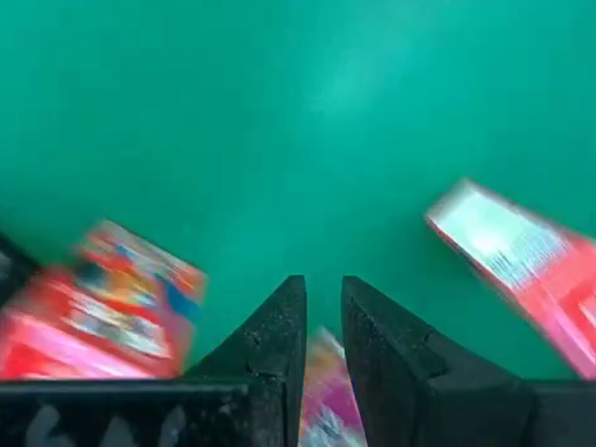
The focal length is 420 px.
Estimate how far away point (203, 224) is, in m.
0.29
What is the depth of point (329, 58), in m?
0.27
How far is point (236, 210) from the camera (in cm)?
28.8
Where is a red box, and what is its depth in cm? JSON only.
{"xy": [548, 267], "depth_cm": 19.8}
